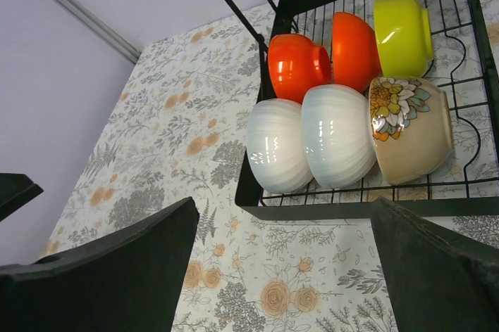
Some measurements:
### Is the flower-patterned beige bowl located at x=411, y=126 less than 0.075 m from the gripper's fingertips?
no

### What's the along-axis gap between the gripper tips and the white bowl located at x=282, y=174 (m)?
0.126

